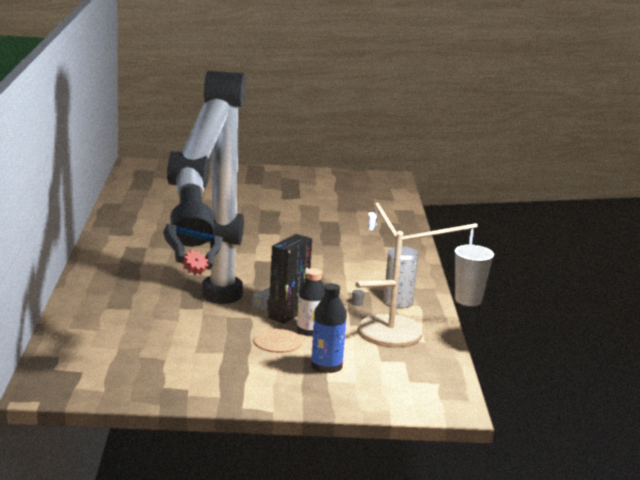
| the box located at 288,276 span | 0.2 meters |
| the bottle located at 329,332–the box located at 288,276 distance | 0.2 meters |
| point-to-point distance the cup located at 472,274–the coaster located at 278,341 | 0.4 meters |
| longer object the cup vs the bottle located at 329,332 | the bottle |
